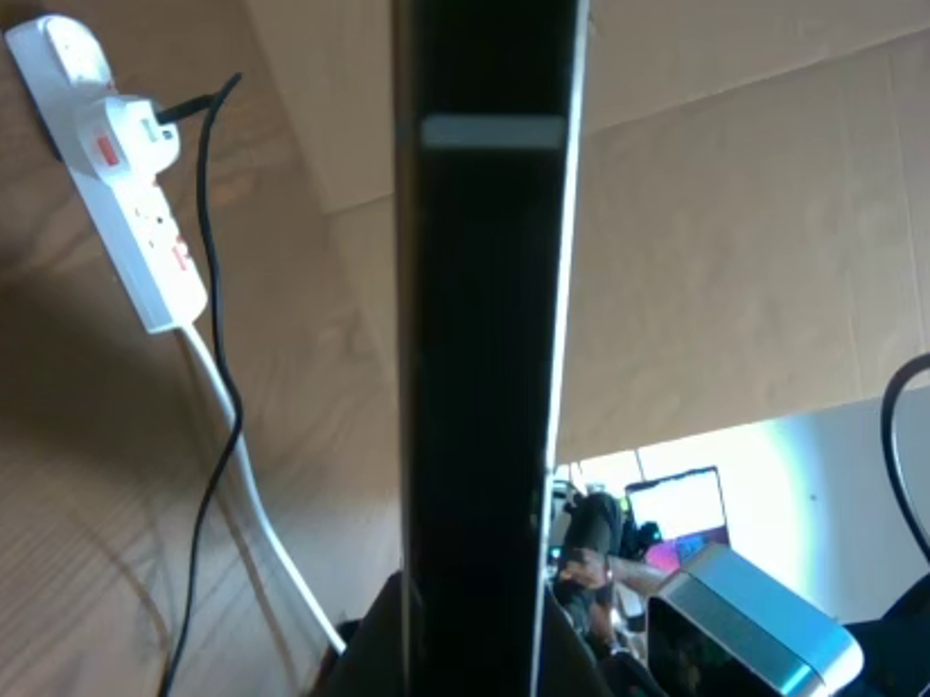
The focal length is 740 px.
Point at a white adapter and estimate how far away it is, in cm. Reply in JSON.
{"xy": [118, 147], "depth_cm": 44.5}
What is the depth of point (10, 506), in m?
0.362
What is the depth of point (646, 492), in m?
2.906
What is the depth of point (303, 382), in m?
0.737
